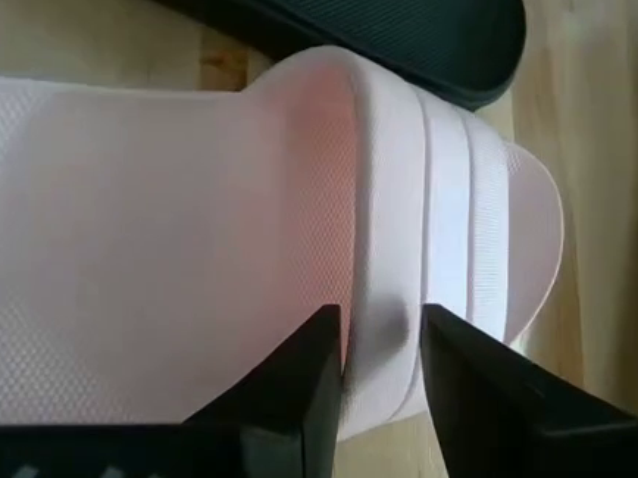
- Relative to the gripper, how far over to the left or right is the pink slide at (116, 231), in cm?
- 6.9 cm to the left
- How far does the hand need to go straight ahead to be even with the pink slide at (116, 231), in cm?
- 2.0 cm
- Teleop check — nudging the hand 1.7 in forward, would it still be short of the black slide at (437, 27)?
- yes
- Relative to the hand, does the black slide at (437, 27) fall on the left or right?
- right
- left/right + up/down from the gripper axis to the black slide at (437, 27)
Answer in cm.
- 2.2 cm to the right, then 6.8 cm up
